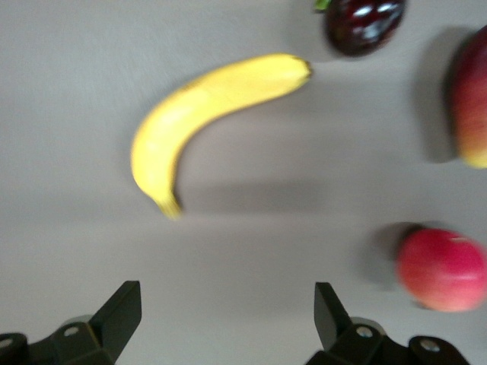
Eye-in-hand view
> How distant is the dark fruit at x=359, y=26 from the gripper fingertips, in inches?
8.2 inches
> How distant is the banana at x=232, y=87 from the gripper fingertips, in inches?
6.2 inches
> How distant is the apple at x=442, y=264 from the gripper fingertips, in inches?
8.4 inches
